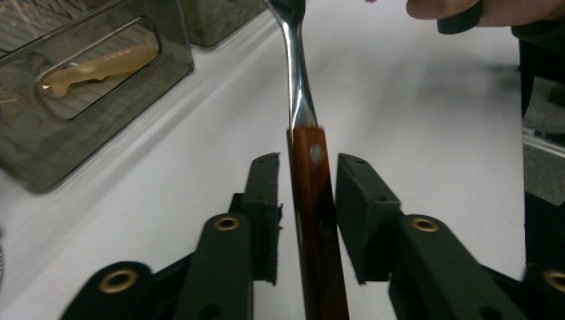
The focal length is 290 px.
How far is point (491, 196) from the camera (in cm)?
19.0
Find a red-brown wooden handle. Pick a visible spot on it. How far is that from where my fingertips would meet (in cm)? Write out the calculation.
Where the fingertips would meet: pixel (307, 179), depth ≈ 11.4 cm
Red-brown wooden handle: pixel (315, 208), depth ≈ 8.9 cm
Forward = object depth - fingertip depth = 8.9 - 11.4 = -2.5 cm
Right of the fingertips ≈ 0.0 cm
Down from the fingertips ≈ 0.7 cm
Distance = √(forward² + right² + down²) = √((-2.5)² + 0.0² + 0.7²) = 2.6 cm
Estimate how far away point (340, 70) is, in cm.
26.3
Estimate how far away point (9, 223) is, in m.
0.16
